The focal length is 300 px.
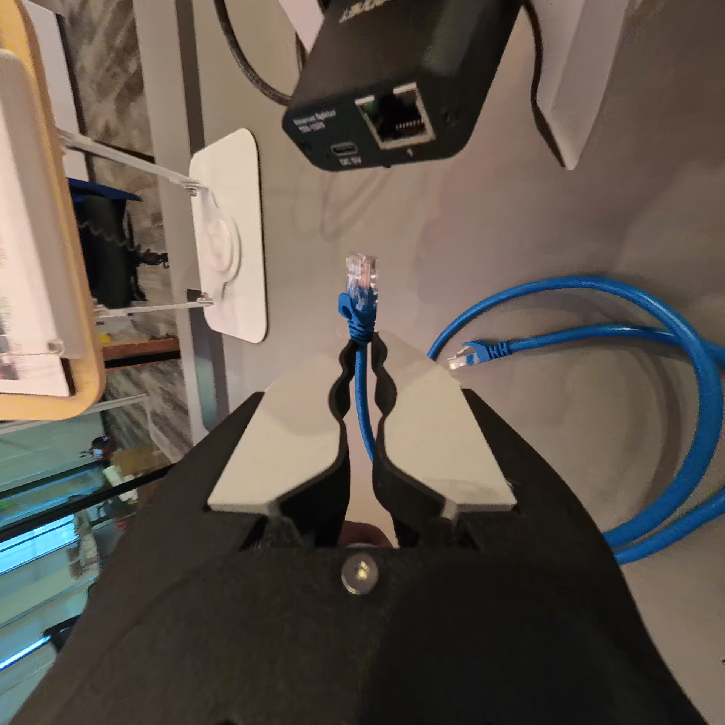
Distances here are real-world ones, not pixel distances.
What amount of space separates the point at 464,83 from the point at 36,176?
0.32 meters

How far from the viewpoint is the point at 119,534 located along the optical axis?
484.1cm

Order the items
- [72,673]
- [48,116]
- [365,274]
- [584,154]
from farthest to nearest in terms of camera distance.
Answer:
[48,116]
[584,154]
[365,274]
[72,673]

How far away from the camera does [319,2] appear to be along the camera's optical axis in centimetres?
9.0

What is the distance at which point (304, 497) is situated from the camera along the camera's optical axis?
66 mm

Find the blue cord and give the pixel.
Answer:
[363, 397]

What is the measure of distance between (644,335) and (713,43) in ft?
0.36

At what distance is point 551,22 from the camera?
6.6cm

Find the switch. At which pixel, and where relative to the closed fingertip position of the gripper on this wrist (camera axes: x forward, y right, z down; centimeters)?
[392,97], offset (-7.5, 0.6, -4.8)

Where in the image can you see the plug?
[361,275]

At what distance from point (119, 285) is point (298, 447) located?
5.914ft

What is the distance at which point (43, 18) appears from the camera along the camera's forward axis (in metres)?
2.90

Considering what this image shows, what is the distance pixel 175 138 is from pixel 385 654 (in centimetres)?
58.2

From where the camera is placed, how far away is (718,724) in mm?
152

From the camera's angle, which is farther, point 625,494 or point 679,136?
point 625,494

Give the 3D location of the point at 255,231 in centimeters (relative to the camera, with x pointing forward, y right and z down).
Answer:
(33.2, -11.6, -14.3)

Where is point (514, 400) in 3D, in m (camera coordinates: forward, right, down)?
(0.189, 0.094, 0.023)

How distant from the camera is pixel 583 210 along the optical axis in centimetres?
15.0

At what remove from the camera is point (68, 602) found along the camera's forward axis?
15.505ft

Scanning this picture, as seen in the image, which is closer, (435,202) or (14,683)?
(435,202)
